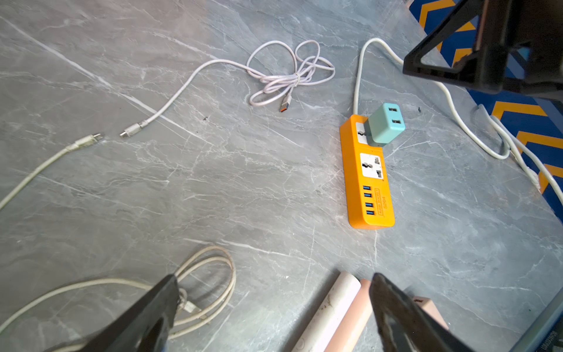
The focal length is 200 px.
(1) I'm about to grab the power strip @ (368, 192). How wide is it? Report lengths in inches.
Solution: About 2.3 inches across.
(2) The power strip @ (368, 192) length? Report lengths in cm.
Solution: 16.0 centimeters end to end.
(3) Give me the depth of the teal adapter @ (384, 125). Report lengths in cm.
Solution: Looks like 25.9 centimeters.
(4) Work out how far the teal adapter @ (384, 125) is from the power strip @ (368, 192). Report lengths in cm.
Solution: It's about 8.5 centimeters.
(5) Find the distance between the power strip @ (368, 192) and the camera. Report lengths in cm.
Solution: Depth: 26.4 centimeters.
